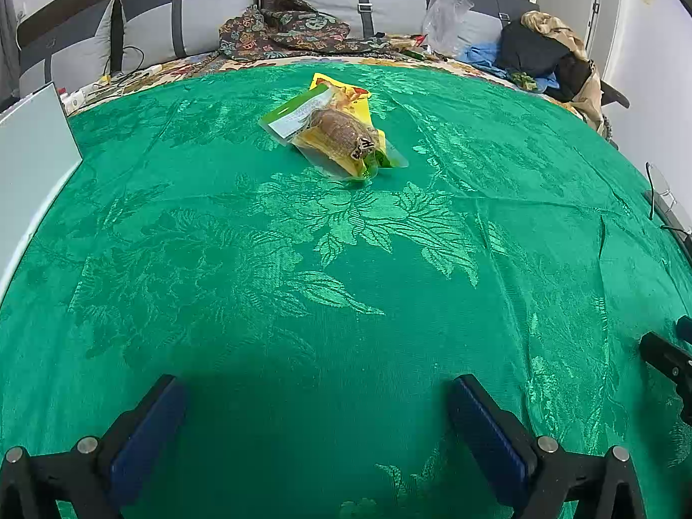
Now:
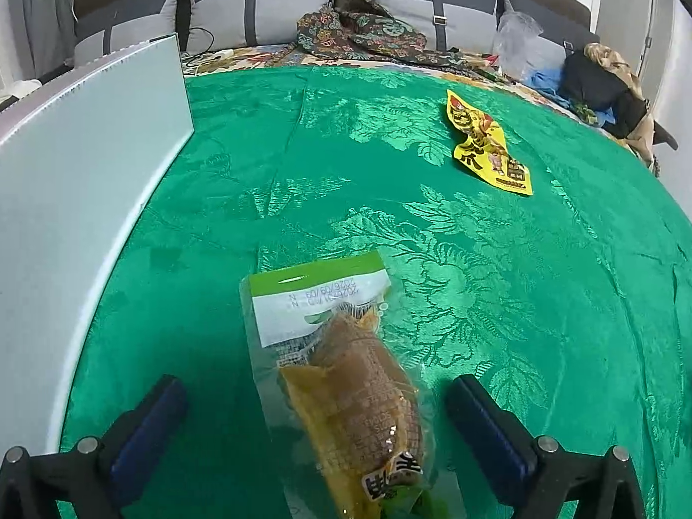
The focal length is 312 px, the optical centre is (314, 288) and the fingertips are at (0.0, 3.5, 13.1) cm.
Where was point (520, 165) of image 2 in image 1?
[377, 130]
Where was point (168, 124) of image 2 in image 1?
[52, 163]
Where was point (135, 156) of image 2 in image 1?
[21, 198]
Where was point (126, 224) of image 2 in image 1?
[18, 253]
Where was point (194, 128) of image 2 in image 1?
[82, 157]
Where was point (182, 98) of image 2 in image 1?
[67, 137]
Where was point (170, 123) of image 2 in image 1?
[53, 162]
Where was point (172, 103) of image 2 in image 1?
[54, 145]
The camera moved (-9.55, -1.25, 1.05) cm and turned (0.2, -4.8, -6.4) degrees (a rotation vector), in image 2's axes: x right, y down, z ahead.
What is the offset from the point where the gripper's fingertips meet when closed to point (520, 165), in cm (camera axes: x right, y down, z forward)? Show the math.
Match in image 1: (377, 130)
Lens distortion: too large to triangulate
Estimated depth ≈ 20.5 cm
Right of the camera ≈ 17.3 cm
Down from the camera ≈ -10.4 cm
Offset = (right, down, depth) - fingertips = (17.3, -10.4, 20.5) - (0.0, 3.5, 13.1) = (17.3, -13.9, 7.4) cm
Is that point where the fingertips would close? no
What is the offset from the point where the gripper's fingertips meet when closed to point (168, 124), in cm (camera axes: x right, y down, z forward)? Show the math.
Match in image 1: (52, 163)
Lens distortion: too large to triangulate
Estimated depth ≈ 19.8 cm
Right of the camera ≈ -11.4 cm
Down from the camera ≈ -12.8 cm
Offset = (right, down, depth) - fingertips = (-11.4, -12.8, 19.8) - (0.0, 3.5, 13.1) = (-11.4, -16.3, 6.7) cm
Is that point where the fingertips would close? no
